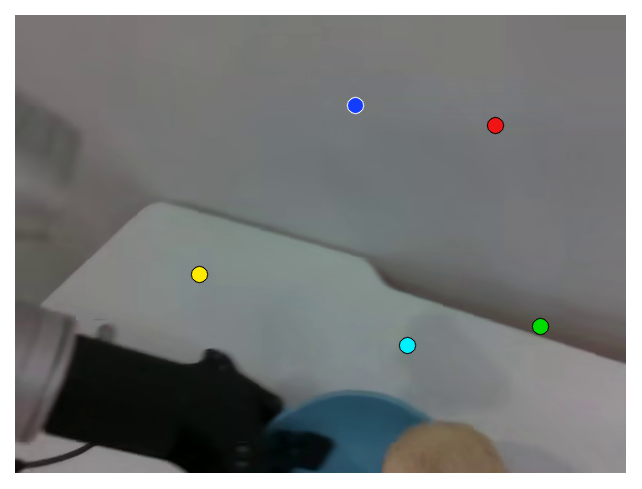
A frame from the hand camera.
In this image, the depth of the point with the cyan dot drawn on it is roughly 474 mm.
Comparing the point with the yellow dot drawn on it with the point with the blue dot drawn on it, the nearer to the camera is the point with the blue dot drawn on it.
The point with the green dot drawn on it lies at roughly 470 mm from the camera.
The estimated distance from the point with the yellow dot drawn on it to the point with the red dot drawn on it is 412 mm.
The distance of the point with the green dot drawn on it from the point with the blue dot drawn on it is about 238 mm.
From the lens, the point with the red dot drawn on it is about 327 mm away.
